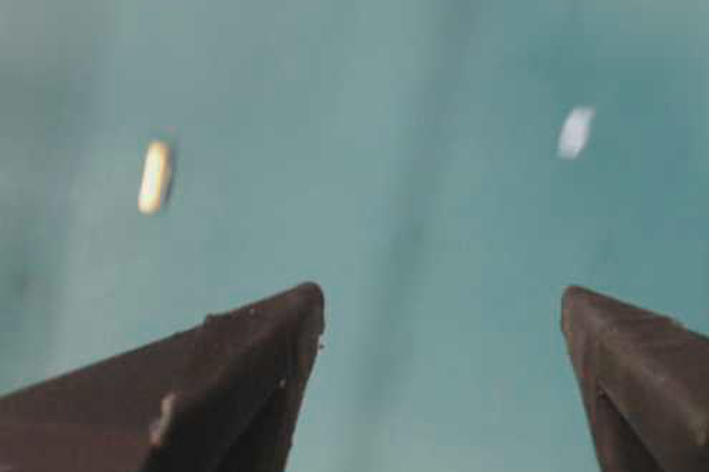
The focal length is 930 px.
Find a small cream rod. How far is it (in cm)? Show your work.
Position in the image: (156, 175)
Opposite edges: (151, 214), (162, 139)
Apparent size = sqrt((162 - 151)^2 + (214 - 139)^2) = 76 px
Real size: about 3.3 cm
Depth = focal length * real size / apparent size = 930 * 3.3 / 76 = 40.4 cm
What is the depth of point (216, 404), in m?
0.111
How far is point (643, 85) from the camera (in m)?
0.443
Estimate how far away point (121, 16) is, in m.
0.395
